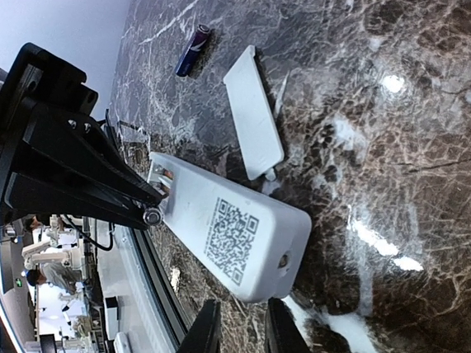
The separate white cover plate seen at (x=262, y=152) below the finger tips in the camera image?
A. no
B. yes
A

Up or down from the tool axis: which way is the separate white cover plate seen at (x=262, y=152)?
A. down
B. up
B

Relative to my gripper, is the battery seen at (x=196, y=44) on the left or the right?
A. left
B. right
A

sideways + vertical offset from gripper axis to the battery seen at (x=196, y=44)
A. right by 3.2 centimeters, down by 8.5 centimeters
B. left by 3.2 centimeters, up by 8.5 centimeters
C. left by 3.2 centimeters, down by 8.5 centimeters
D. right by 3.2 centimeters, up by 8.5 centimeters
B

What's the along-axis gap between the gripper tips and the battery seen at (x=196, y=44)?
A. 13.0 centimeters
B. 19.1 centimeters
A

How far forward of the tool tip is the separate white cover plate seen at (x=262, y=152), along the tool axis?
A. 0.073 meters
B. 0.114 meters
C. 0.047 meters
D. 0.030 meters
C

